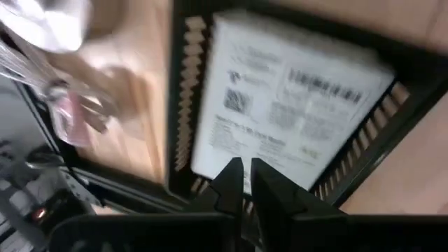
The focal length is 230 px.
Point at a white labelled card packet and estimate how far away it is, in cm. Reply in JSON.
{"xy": [296, 83], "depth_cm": 10.9}
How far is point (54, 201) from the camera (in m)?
2.589
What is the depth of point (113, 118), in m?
0.253
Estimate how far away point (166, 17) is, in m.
0.165
